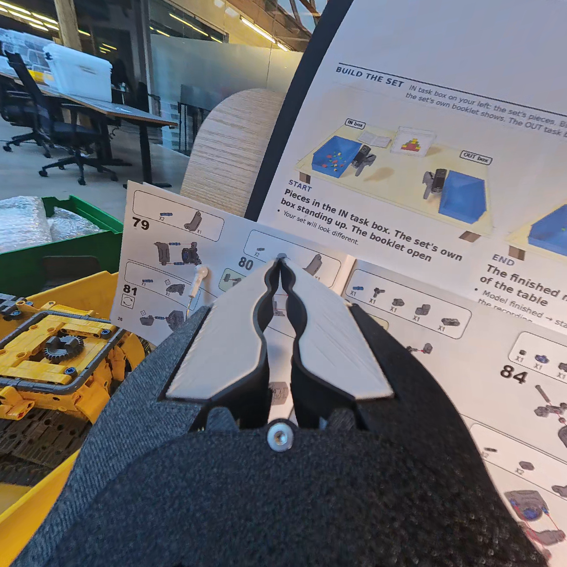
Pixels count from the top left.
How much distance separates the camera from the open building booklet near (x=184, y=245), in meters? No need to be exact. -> 0.19
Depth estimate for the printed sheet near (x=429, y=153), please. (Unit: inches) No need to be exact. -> 6
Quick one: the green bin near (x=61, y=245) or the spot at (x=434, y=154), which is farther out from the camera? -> green bin near (x=61, y=245)
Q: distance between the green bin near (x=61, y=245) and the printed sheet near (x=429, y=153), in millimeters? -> 529
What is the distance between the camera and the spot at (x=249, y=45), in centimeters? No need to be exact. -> 365
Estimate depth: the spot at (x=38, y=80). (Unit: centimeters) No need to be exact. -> 309
